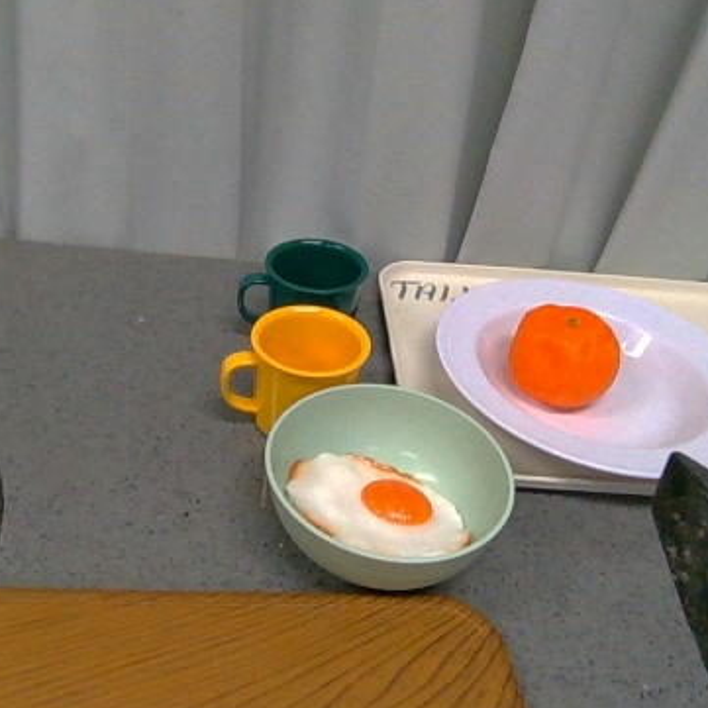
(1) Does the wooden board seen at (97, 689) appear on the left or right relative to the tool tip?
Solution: left
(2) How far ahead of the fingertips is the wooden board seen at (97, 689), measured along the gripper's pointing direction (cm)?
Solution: 14.7 centimetres
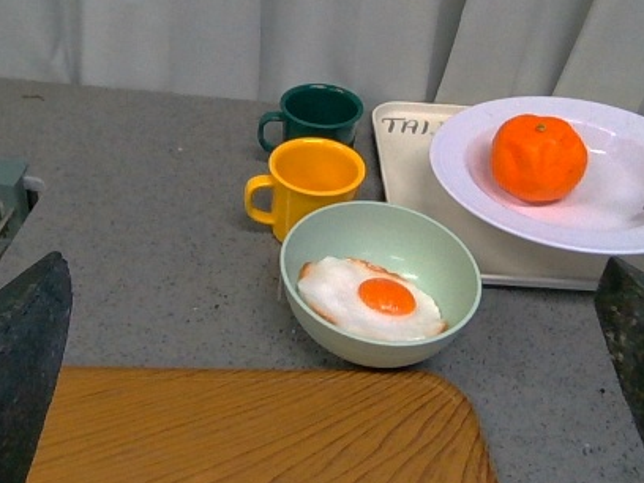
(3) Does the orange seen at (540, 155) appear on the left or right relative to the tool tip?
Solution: right
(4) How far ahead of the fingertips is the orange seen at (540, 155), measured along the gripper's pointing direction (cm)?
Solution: 35.4 centimetres
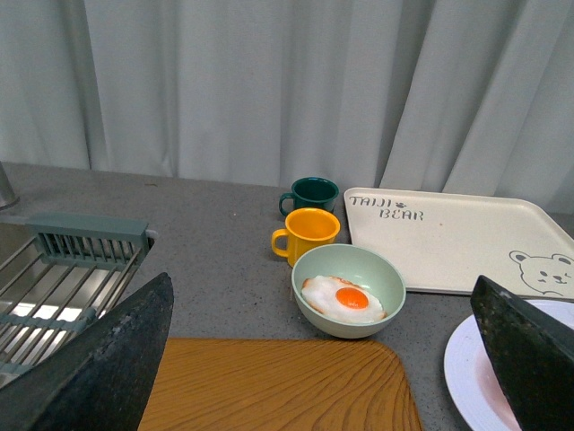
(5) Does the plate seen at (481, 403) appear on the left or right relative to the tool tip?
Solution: right
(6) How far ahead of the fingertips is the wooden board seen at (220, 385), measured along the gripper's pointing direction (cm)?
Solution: 14.5 centimetres
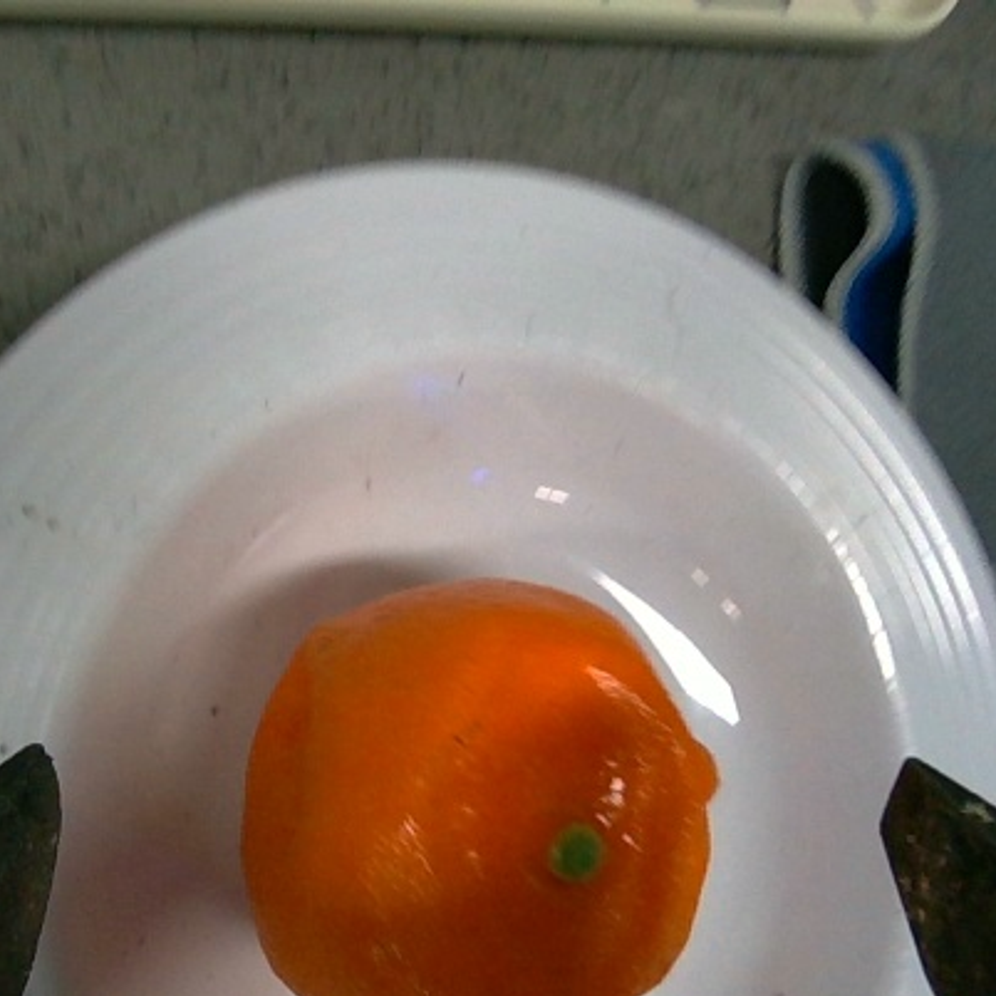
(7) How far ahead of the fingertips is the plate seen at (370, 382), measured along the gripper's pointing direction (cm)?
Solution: 8.4 centimetres
